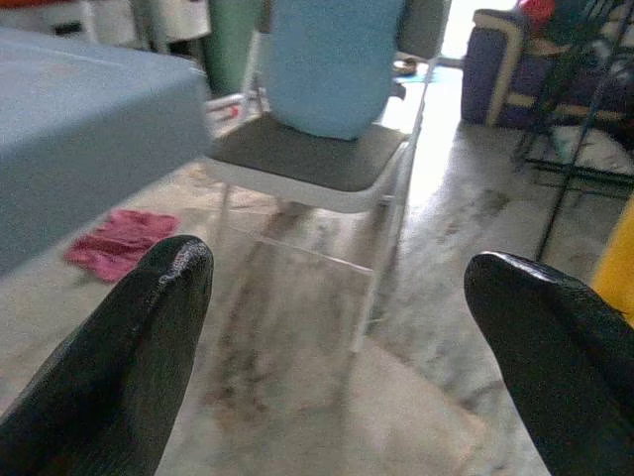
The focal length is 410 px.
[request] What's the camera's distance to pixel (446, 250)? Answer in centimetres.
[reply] approx. 121.1 cm
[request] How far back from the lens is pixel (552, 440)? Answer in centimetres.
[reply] approx. 7.3 cm
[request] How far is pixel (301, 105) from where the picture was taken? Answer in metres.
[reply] approx. 0.888 m
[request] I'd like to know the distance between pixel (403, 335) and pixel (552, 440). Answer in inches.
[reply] approx. 36.1 in
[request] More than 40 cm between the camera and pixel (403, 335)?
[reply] yes
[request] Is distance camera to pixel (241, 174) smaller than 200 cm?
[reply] yes
